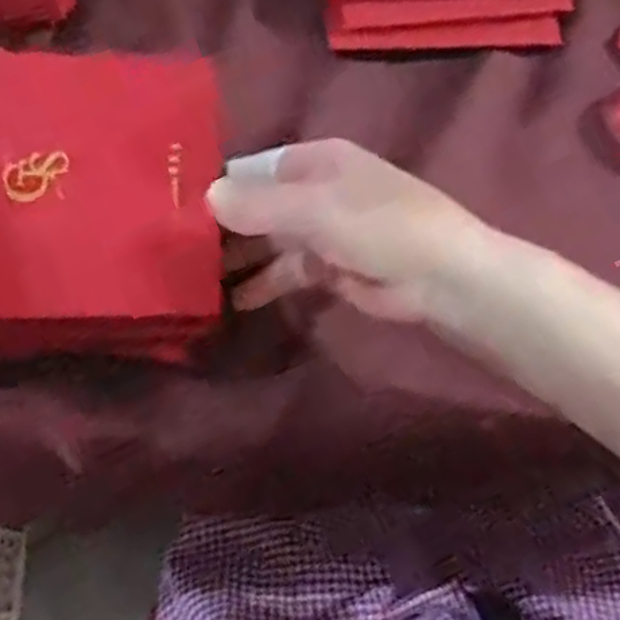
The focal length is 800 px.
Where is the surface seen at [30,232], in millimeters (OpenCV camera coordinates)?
(-130, -36, 363)

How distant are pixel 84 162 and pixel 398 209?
0.16 meters

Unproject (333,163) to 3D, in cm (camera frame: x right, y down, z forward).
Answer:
(1.0, -6.4, 34.0)

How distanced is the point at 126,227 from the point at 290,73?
0.15 m

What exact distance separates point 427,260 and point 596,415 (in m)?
0.10

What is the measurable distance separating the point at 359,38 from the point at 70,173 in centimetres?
19.4

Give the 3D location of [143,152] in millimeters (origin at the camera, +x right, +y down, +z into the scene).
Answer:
(-82, -78, 384)

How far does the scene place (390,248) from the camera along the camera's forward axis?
32.3cm

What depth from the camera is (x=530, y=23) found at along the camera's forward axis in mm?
468

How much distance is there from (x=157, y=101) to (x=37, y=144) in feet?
0.21

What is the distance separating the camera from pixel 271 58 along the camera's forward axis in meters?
0.46

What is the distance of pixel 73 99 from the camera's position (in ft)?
1.28

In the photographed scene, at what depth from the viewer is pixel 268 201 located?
334mm

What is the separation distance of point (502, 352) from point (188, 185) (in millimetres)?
167

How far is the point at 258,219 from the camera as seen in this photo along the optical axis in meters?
0.34

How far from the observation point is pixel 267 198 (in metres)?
0.34

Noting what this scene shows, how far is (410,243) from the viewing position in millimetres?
322

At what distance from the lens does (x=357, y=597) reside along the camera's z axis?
0.55m
